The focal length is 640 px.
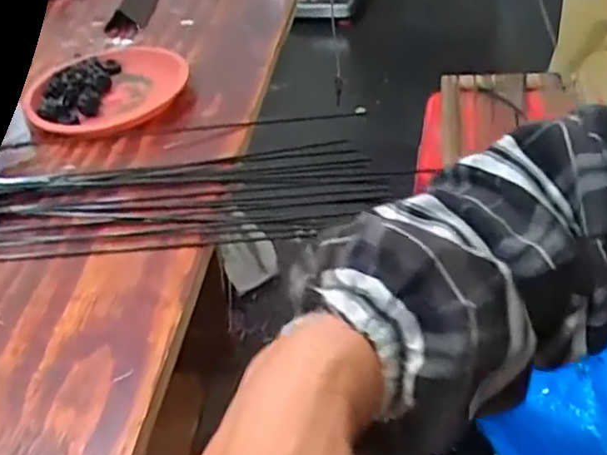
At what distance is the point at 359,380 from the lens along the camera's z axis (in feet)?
0.716

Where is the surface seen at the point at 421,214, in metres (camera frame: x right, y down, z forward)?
(0.050, -0.006, 0.274)

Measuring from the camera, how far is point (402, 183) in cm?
49.5

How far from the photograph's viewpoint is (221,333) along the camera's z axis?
1.198m

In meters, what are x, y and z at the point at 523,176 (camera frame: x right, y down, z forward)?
(0.094, -0.022, 0.275)

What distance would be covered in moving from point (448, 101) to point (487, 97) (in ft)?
0.204

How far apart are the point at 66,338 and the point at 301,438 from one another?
25.0 centimetres

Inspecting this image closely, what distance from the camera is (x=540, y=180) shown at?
0.910 ft

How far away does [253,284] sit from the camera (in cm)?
147.1

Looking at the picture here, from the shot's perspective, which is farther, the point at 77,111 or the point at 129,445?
the point at 77,111

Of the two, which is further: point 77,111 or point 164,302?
point 77,111

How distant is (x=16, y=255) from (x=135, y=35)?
0.369 m

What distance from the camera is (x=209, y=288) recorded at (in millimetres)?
1184

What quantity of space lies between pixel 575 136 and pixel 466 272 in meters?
0.100

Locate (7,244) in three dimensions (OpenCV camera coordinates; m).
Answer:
(-0.216, 0.013, 0.471)

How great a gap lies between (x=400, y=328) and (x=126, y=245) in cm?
28.4

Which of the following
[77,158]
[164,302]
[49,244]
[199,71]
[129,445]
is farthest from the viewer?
[199,71]

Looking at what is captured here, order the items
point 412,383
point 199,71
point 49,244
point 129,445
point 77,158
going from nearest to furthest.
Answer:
point 412,383 < point 129,445 < point 49,244 < point 77,158 < point 199,71

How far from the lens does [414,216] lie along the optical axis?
27.6cm

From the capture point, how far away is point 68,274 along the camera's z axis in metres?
0.444

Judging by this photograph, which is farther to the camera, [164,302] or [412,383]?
[164,302]

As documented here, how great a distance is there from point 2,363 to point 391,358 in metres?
0.272

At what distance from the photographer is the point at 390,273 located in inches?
9.13
